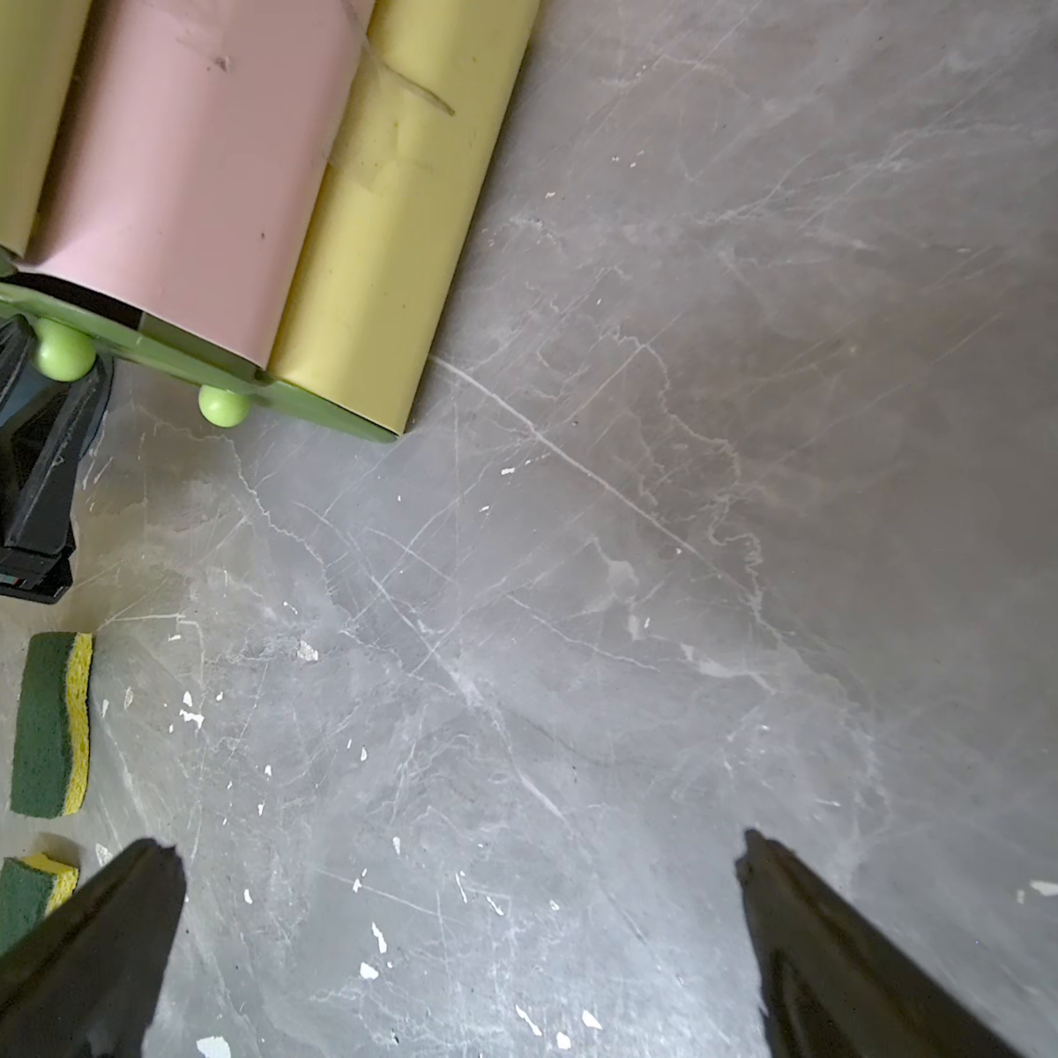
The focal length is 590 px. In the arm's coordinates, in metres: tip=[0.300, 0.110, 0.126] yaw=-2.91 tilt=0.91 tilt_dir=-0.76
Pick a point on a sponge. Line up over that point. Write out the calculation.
Sponge: at (50, 740)
Where the gripper would land: (664, 790)
Gap right in the picture: about -0.383 m
Gap up in the picture: about 0.000 m
Picture right, in the arm's axes = (cos(yaw), sin(yaw)) = (cos(-2.91), sin(-2.91)) = (-0.973, -0.230)
Picture up, in the arm's axes = (-sin(yaw), cos(yaw)) = (0.230, -0.973)
Move = gap right * picture right + gap up * picture up = -0.383 * (-0.973, -0.230) + 0.000 * (0.230, -0.973) = (0.373, 0.088) m
Target = tip + move = (0.300, 0.110) + (0.373, 0.088) = (0.673, 0.198) m
Length of the move = sqrt(0.373^2 + 0.088^2) = 0.383 m
Already lined up (within 0.02 m)? 0.383 >= 0.02, so no
